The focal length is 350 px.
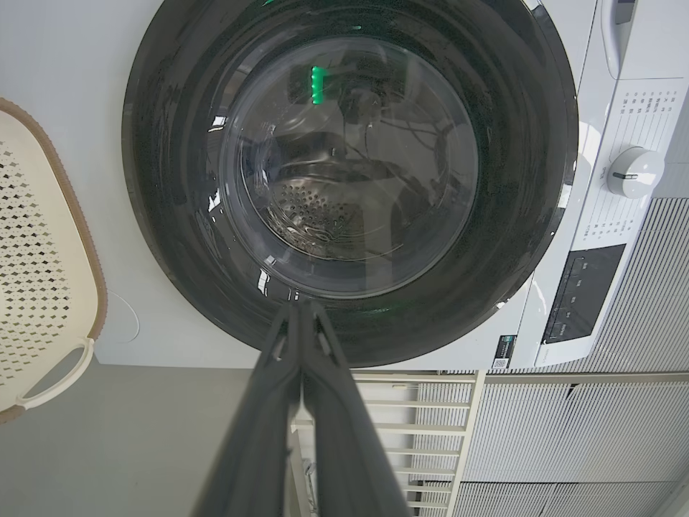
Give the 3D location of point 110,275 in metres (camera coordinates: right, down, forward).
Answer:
(-0.320, 0.024, 0.448)

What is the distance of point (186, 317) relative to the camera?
1.572 feet

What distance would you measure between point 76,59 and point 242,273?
0.283 m

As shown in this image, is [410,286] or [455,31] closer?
[455,31]

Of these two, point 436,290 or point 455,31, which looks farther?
point 436,290

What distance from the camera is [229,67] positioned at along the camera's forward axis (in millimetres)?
319

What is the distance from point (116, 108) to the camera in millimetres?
341

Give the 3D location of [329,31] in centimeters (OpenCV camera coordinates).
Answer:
(-1.4, -21.1, 31.8)

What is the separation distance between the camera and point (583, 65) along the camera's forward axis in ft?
1.066

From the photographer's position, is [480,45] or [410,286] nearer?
[480,45]

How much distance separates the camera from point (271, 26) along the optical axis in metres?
0.303

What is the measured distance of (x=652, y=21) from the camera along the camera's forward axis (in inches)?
12.09

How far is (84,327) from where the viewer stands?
0.392m

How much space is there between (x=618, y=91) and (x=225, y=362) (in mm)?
565

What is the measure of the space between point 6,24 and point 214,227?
295 millimetres

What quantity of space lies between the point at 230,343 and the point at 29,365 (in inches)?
9.27

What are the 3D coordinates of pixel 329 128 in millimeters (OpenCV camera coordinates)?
(-16, -139, 372)

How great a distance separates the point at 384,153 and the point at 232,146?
16.7 cm

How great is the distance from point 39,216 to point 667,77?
2.173 ft

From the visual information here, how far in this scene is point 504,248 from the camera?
0.378m

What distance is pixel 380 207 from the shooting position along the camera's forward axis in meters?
0.406
